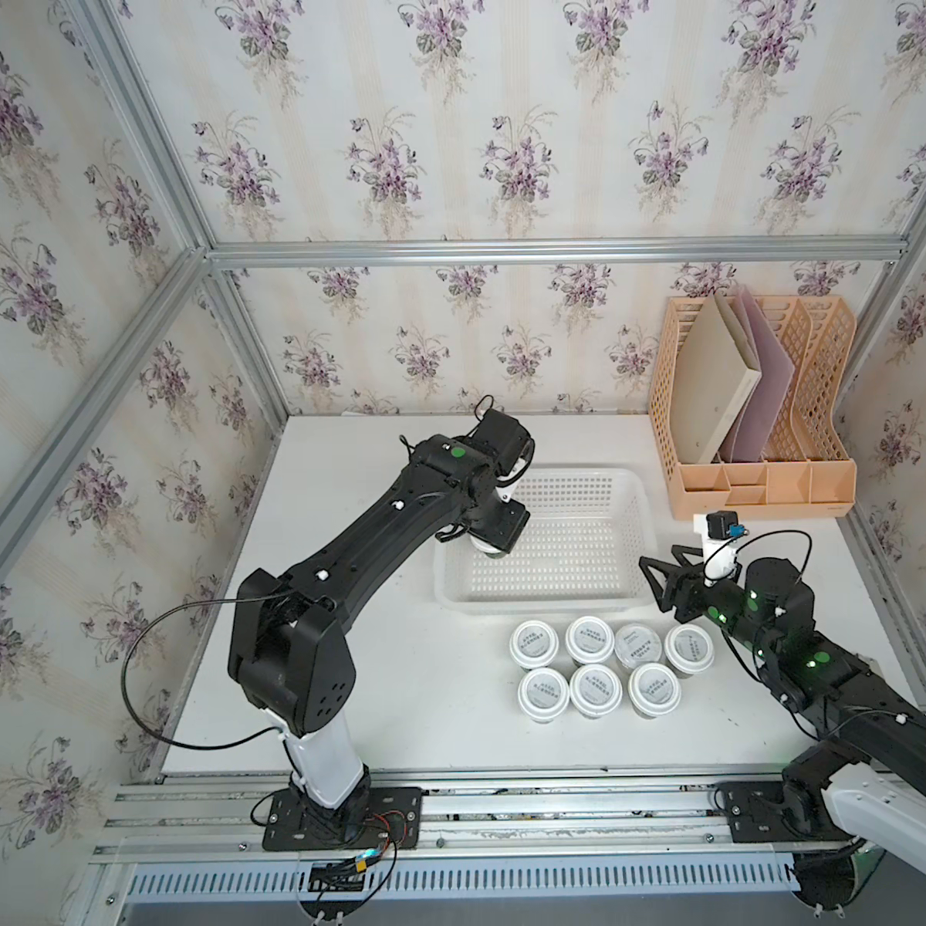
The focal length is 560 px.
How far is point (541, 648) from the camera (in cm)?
83.0
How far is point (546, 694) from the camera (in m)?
0.79
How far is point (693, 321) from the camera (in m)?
1.09
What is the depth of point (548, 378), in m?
1.21
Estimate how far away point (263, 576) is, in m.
0.47
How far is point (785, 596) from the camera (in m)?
0.58
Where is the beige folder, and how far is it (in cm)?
(717, 353), 95.9 cm
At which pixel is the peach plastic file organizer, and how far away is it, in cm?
(744, 391), 90.1 cm
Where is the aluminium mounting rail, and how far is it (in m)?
(843, 823), 0.623 m
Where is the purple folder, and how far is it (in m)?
(747, 434), 1.054 m
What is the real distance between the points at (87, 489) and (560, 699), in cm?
68.4
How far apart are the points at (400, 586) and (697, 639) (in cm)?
49.4
